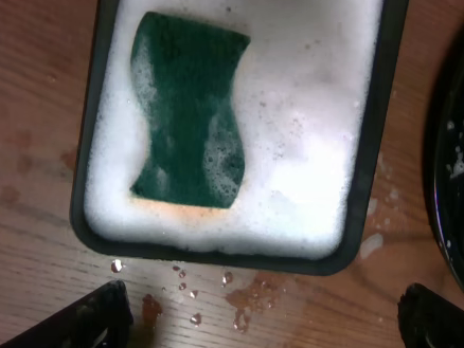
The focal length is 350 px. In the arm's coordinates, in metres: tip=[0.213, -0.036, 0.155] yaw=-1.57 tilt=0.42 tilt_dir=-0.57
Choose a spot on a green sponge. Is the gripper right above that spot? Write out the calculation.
Green sponge: at (190, 115)
Going straight down, the gripper lands at: (213, 204)
Offset right in the image ≈ -0.015 m
Offset up in the image ≈ 0.060 m
Image right, in the arm's axes = (cos(yaw), sin(yaw)) = (cos(-1.57), sin(-1.57)) = (0.001, -1.000)
Image up, in the arm's axes = (-sin(yaw), cos(yaw)) = (1.000, 0.001)
Move = offset right × image right + offset up × image up = -0.015 × (0.001, -1.000) + 0.060 × (1.000, 0.001) = (0.060, 0.015) m
Target = tip + move = (0.213, -0.036) + (0.060, 0.015) = (0.273, -0.021) m
Distance to move = √(0.060² + 0.015²) = 0.062 m
Lined up (within 0.02 m)? 0.062 ≥ 0.02, so no
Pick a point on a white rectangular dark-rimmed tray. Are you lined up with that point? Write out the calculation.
White rectangular dark-rimmed tray: at (337, 127)
Going straight down, the gripper lands at: (213, 204)
Offset right in the image ≈ 0.090 m
Offset up in the image ≈ 0.055 m
Image right, in the arm's axes = (cos(yaw), sin(yaw)) = (cos(-1.57), sin(-1.57)) = (0.001, -1.000)
Image up, in the arm's axes = (-sin(yaw), cos(yaw)) = (1.000, 0.001)
Move = offset right × image right + offset up × image up = 0.090 × (0.001, -1.000) + 0.055 × (1.000, 0.001) = (0.055, -0.090) m
Target = tip + move = (0.213, -0.036) + (0.055, -0.090) = (0.268, -0.126) m
Distance to move = √(0.055² + (-0.090)²) = 0.105 m
Lined up (within 0.02 m)? 0.105 ≥ 0.02, so no
